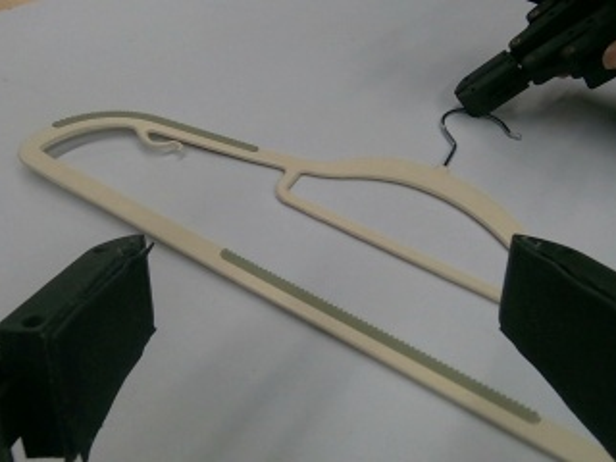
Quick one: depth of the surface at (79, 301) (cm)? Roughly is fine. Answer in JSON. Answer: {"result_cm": 7}
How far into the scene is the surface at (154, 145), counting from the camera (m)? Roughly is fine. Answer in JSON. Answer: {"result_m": 0.24}
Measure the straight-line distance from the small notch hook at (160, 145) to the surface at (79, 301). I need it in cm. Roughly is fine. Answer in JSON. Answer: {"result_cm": 19}
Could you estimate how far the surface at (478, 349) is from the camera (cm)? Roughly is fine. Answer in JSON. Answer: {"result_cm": 19}
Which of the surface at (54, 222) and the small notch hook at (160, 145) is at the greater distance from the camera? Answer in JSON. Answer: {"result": "small notch hook at (160, 145)"}
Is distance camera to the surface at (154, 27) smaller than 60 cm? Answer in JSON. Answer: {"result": true}
